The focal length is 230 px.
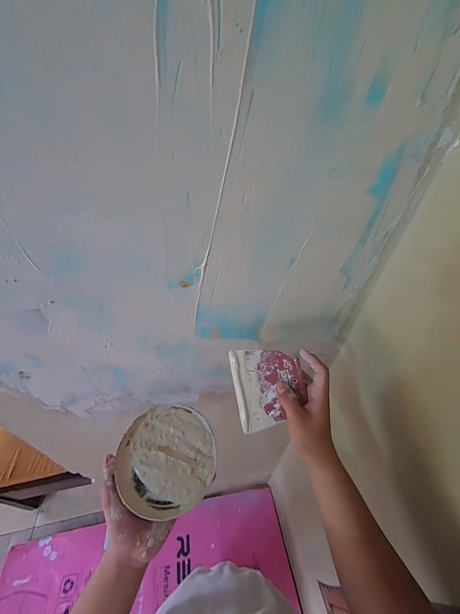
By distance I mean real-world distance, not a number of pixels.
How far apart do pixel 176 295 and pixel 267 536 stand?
4.483 ft

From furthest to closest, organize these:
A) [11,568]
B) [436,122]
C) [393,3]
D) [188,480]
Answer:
[11,568], [188,480], [436,122], [393,3]

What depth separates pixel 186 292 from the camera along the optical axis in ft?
1.063

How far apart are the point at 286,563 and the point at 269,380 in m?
1.251

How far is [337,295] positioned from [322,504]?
30.6 cm

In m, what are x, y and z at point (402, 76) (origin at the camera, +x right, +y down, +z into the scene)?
(0.157, -0.210, 0.208)

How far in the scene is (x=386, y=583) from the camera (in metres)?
0.277

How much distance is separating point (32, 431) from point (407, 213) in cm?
81.1

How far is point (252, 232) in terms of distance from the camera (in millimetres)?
283

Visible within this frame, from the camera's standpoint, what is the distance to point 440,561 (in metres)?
0.326

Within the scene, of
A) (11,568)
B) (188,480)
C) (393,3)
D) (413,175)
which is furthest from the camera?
(11,568)

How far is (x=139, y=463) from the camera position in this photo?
1.135 ft

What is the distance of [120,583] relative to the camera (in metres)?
0.287

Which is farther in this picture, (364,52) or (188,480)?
(188,480)

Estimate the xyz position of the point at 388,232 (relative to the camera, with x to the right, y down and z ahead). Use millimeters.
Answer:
(221, -105, 320)

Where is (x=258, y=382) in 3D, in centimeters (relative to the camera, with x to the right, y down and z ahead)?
(4.3, 11.7, 35.3)

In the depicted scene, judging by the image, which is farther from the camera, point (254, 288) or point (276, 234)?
point (254, 288)

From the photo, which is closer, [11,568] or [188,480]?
[188,480]

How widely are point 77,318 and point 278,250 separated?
292mm

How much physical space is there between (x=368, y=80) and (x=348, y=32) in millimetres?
41

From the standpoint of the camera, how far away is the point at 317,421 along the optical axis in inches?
12.28

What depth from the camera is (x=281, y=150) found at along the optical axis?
0.230m

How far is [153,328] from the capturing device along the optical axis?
1.165ft
